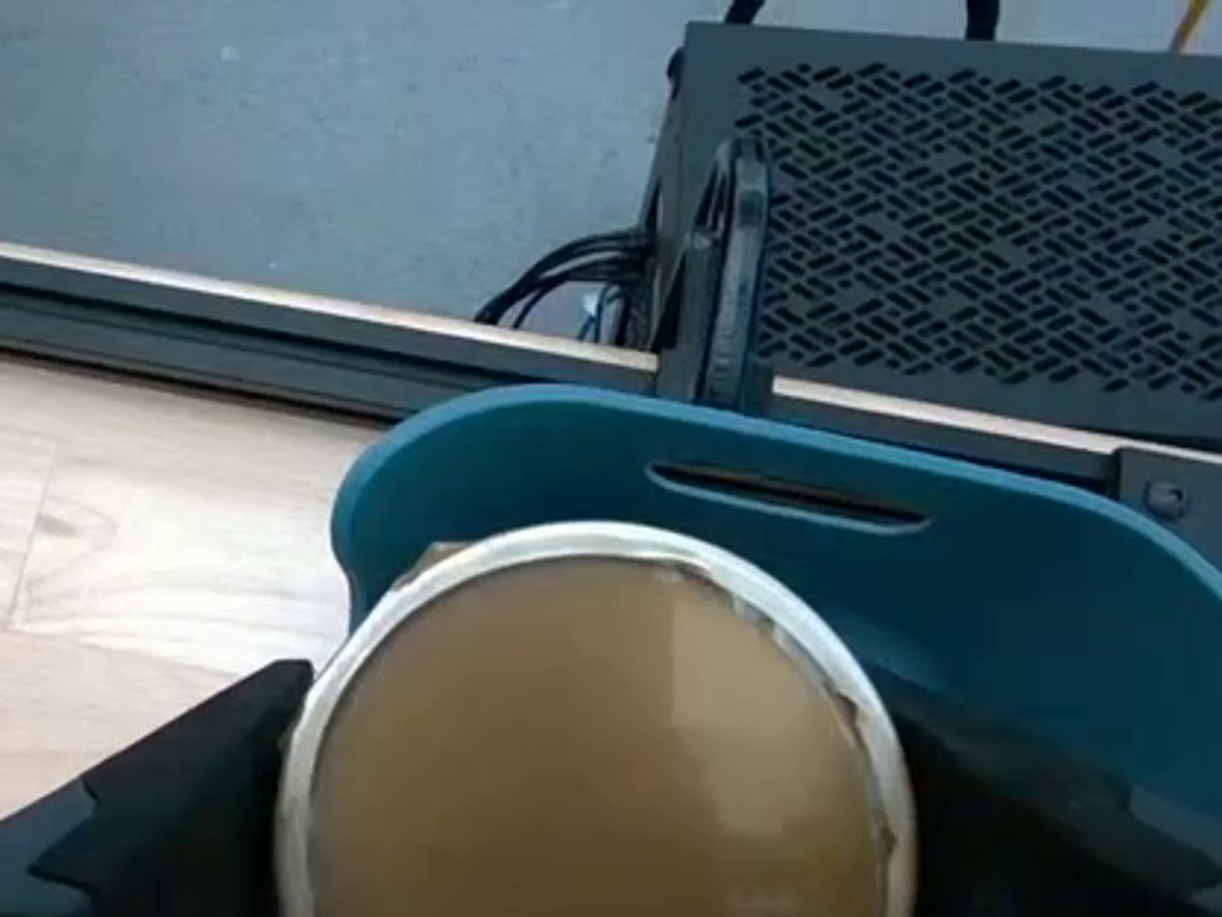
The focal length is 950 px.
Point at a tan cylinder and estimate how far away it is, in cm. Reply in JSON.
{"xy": [599, 789], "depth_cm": 8.2}
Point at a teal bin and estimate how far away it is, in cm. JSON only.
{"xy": [1065, 634], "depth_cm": 16.7}
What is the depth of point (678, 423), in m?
0.147
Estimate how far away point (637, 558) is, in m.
0.085
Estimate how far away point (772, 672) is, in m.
0.083
